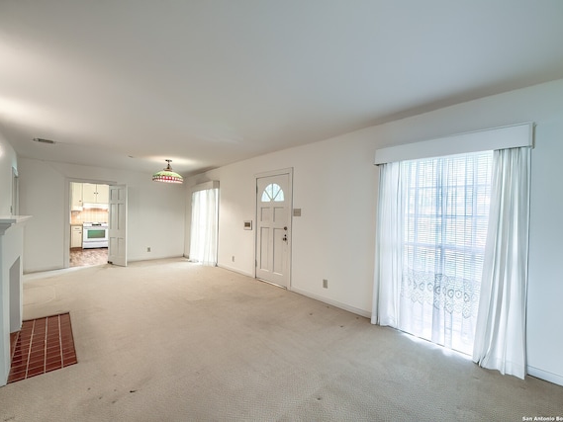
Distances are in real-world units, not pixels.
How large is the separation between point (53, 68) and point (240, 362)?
2.91 m

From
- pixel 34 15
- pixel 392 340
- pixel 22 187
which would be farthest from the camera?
pixel 22 187

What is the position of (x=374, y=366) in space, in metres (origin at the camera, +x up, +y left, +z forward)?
(-1.38, -0.83, 2.25)

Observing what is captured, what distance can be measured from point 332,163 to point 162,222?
5.70 metres

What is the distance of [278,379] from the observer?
2.08 m

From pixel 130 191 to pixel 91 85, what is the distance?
5.19 metres

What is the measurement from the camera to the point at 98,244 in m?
9.27

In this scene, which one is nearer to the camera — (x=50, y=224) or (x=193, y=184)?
(x=50, y=224)

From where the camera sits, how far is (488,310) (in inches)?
87.7

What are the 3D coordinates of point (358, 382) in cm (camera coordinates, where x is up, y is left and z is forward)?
(-138, -62, 203)

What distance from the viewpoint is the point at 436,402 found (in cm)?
180

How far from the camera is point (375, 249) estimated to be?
308 cm

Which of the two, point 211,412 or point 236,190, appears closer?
point 211,412

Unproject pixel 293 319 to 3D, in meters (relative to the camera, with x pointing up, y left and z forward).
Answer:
(-1.38, -0.16, 3.24)

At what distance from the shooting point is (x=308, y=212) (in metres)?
4.11

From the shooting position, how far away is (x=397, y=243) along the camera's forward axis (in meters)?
2.90

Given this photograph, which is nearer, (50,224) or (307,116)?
(307,116)

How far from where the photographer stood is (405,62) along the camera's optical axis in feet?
6.18

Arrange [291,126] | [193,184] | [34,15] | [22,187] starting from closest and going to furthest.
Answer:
[34,15] → [291,126] → [22,187] → [193,184]

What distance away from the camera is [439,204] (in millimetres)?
2632

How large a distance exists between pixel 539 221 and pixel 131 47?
136 inches

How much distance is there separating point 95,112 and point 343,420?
382cm

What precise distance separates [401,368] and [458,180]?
1.87m
